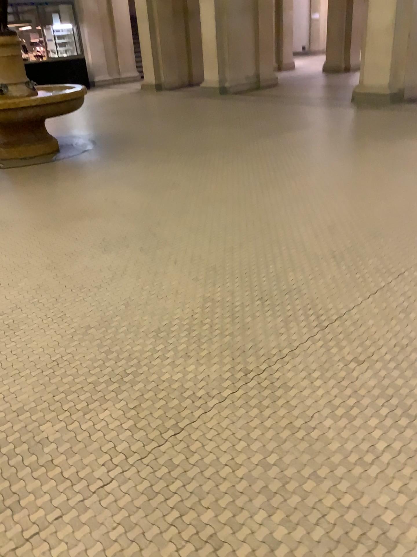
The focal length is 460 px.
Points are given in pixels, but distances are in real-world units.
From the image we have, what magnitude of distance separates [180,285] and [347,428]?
138 centimetres

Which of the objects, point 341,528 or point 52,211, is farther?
point 52,211

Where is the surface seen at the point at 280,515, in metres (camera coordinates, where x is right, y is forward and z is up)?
(0.23, 1.44, -0.76)

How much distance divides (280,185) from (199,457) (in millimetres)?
3236

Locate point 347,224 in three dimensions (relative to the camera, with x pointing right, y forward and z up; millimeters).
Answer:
(1056, 3482, 364)

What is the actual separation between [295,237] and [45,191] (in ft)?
9.28

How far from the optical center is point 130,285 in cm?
285

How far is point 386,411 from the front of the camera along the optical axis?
1779 mm

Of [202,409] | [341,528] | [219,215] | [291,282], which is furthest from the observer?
[219,215]

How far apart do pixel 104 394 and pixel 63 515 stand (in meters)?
0.56

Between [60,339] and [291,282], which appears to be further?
[291,282]

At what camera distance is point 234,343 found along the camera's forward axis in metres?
2.24

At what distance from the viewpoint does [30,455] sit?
172 cm

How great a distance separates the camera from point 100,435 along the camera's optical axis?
1779 millimetres

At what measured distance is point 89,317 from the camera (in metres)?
2.55

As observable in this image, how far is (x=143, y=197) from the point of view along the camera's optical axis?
14.4 ft

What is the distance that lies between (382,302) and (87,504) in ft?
5.70

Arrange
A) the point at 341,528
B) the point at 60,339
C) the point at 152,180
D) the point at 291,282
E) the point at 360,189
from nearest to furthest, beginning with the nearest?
the point at 341,528, the point at 60,339, the point at 291,282, the point at 360,189, the point at 152,180

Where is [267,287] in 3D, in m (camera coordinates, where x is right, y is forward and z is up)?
(0.35, 2.69, -0.09)

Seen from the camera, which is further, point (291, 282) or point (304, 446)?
point (291, 282)

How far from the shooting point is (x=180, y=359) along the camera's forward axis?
2168 millimetres

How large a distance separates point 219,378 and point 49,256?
186cm

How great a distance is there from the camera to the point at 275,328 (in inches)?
91.3
